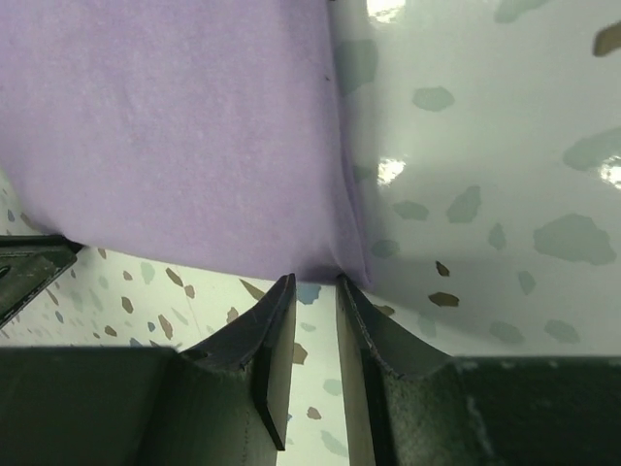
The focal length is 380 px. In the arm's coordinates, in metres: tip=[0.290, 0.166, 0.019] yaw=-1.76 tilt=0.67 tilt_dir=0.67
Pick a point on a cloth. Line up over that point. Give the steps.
Cloth: pixel (175, 126)
Spot straight below the gripper: (322, 278)
Gap right in the picture ≈ -0.067 m
Gap up in the picture ≈ 0.054 m
Picture right, in the arm's axes = (cos(yaw), sin(yaw)) = (cos(-1.76), sin(-1.76)) = (-0.188, -0.982)
Picture up, in the arm's axes = (-sin(yaw), cos(yaw)) = (0.982, -0.188)
Move = gap right × picture right + gap up × picture up = -0.067 × (-0.188, -0.982) + 0.054 × (0.982, -0.188) = (0.066, 0.056) m
New position = tip + move = (0.290, 0.166) + (0.066, 0.056) = (0.356, 0.222) m
Distance to move = √(0.066² + 0.056²) = 0.087 m
Lined up before the move (within 0.02 m)? 0.087 ≥ 0.02, so no
